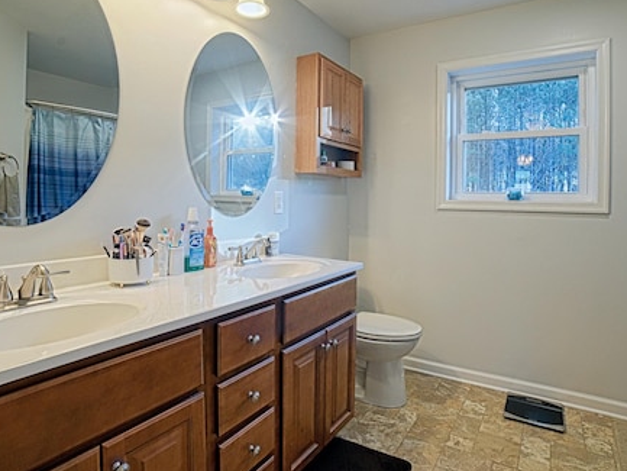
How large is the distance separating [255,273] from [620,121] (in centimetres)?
207

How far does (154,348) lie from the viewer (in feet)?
3.24

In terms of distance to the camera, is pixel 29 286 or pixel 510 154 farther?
pixel 510 154

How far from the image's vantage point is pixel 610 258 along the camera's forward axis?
208 cm

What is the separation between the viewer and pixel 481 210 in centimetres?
240

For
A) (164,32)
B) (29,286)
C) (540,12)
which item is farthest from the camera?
(540,12)

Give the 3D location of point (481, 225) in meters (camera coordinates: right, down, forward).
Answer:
(1.06, -0.07, 2.41)

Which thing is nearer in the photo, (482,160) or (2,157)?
(2,157)

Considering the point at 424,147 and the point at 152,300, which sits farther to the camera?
the point at 424,147

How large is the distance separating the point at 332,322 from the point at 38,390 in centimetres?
112

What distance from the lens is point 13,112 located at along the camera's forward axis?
3.90 ft

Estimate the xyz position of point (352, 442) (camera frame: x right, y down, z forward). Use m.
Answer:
(0.19, 0.97, 1.92)

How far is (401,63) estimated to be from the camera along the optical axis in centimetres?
259

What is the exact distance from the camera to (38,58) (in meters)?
1.23

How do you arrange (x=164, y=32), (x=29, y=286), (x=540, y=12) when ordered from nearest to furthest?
(x=29, y=286)
(x=164, y=32)
(x=540, y=12)

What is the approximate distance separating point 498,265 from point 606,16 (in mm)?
1498

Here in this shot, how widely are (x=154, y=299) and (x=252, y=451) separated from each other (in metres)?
0.58

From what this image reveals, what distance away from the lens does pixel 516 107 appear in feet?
7.80

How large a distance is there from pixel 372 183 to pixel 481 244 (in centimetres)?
84

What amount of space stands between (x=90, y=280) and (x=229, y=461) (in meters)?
0.73

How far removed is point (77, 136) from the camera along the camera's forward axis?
4.38ft

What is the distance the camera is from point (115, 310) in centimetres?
120

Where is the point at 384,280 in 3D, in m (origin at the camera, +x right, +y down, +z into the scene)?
(0.51, 0.31, 2.78)
